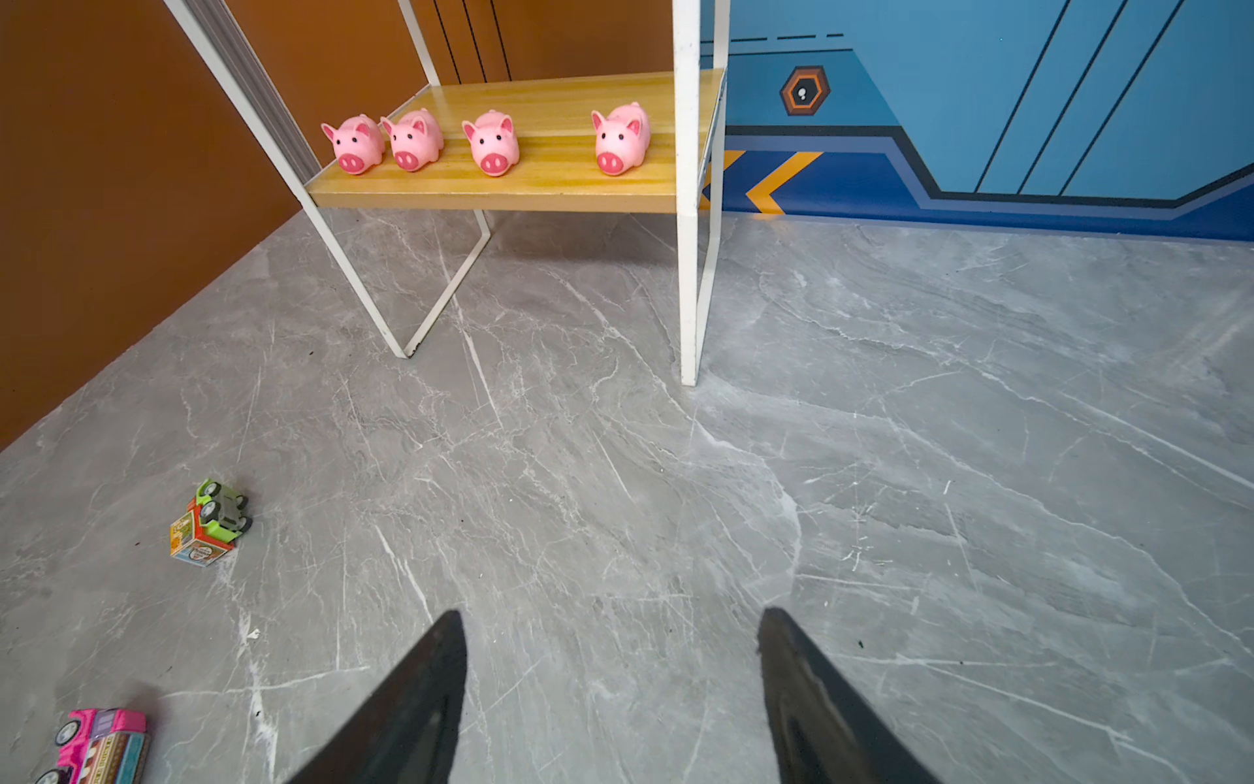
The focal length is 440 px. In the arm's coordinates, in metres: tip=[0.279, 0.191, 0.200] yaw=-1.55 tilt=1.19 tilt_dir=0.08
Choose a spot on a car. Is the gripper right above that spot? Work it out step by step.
Car: at (224, 518)
Spot straight below the gripper: (657, 725)
Error right in the image ≈ -0.314 m
Error up in the image ≈ 0.121 m
Image right, in the arm's axes = (cos(yaw), sin(yaw)) = (cos(-1.55), sin(-1.55)) = (0.021, -1.000)
Image up, in the arm's axes = (-sin(yaw), cos(yaw)) = (1.000, 0.021)
Move = error right · image right + error up · image up = -0.314 · (0.021, -1.000) + 0.121 · (1.000, 0.021) = (0.114, 0.317) m
Target = tip + move = (0.279, 0.191) + (0.114, 0.317) = (0.393, 0.508) m
Distance to move = √(0.114² + 0.317²) = 0.337 m
Lined up (within 0.02 m)? 0.337 ≥ 0.02, so no
